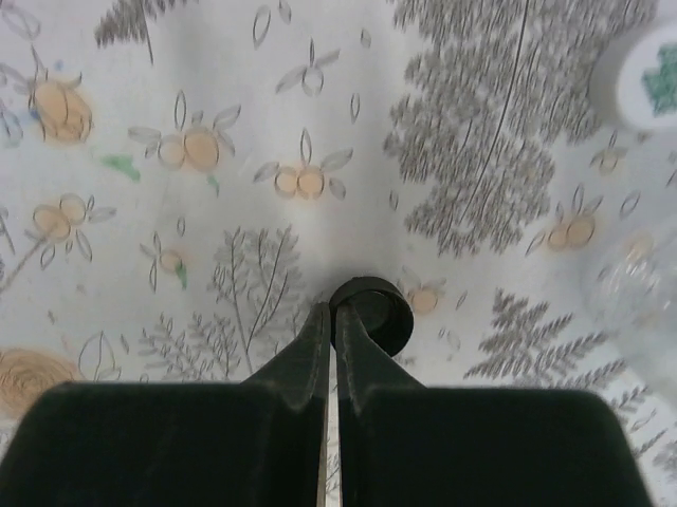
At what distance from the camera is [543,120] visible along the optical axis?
5.15 inches

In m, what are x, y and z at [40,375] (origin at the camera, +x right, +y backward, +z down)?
(-0.122, -0.169, 0.048)

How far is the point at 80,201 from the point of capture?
14.0cm

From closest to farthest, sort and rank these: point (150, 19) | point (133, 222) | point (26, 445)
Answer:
point (26, 445), point (150, 19), point (133, 222)

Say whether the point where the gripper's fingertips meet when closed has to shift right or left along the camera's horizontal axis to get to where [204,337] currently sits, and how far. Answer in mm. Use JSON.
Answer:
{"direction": "left", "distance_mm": 51}

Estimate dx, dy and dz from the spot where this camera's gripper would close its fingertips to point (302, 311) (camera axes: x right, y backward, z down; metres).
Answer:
(-0.013, -0.008, 0.001)

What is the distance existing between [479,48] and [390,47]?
2.6cm

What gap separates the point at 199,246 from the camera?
0.482 feet

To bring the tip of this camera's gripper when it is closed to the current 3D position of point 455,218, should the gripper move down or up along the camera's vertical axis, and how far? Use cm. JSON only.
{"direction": "up", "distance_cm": 3.3}

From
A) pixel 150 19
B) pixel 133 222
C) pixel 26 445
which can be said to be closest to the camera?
pixel 26 445

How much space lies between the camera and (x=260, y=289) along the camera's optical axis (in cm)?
15.4

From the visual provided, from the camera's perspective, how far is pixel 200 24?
12.0cm

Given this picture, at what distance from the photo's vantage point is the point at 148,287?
15.3cm

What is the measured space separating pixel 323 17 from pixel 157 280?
105 mm

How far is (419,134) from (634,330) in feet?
0.382

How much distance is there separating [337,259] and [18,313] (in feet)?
0.407

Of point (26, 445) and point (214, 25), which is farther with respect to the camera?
point (214, 25)

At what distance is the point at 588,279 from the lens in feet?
0.502

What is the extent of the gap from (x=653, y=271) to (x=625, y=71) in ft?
0.251

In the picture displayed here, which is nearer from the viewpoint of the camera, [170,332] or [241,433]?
[241,433]

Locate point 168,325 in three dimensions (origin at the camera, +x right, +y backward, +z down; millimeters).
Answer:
(-66, -160, 26)

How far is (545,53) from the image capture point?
0.123 meters

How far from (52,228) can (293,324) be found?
3.61 inches

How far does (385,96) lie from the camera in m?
0.128

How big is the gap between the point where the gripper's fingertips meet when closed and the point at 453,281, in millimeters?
45

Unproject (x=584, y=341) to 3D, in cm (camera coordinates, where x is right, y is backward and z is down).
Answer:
(9.8, -16.4, 3.3)
